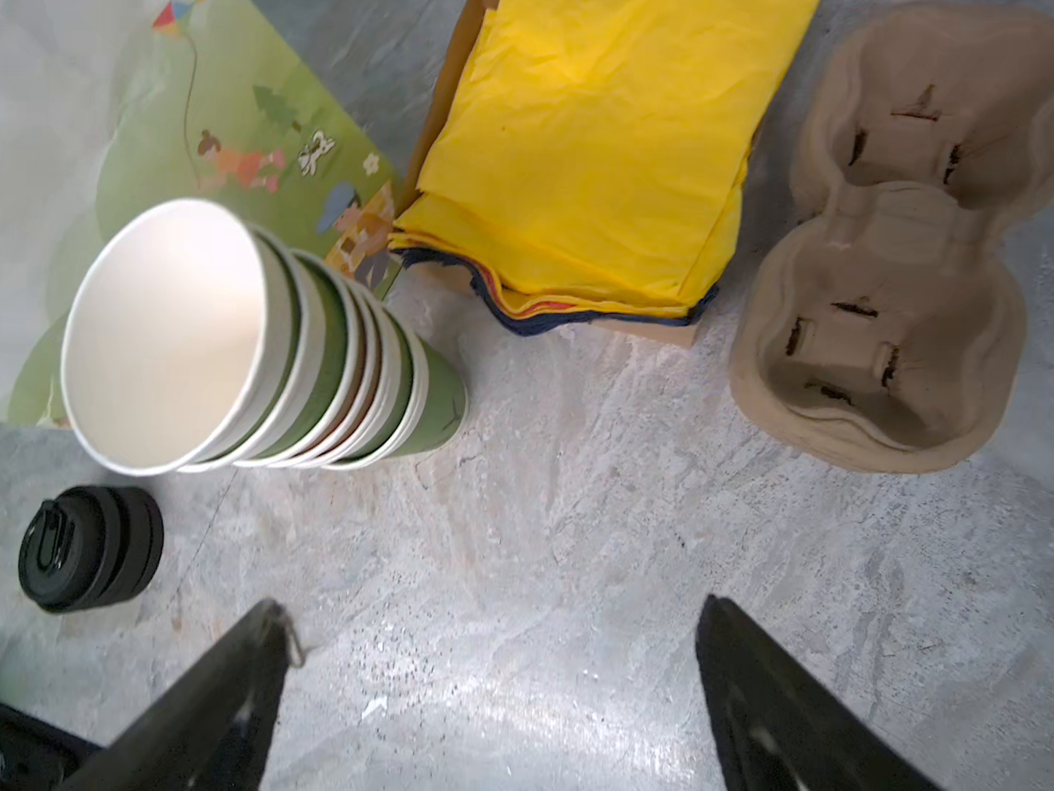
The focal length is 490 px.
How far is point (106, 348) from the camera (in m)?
0.186
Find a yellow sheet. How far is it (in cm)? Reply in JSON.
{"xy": [584, 168], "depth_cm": 32.2}
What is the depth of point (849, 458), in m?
0.236
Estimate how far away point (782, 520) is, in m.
0.291
